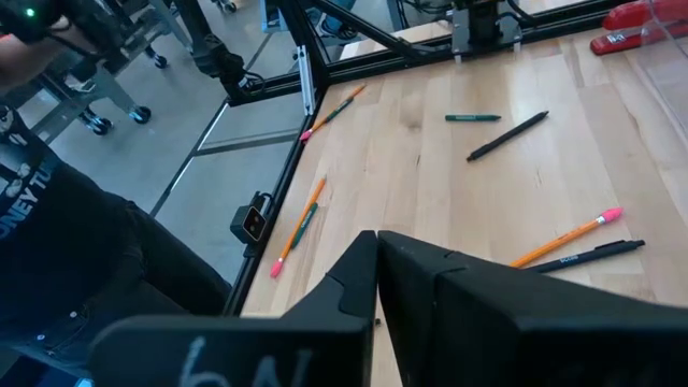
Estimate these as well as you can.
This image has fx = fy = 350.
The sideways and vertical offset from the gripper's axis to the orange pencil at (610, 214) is 28.7 centimetres to the right and 10.4 centimetres down.
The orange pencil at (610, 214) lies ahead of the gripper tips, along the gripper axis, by 25.6 centimetres.
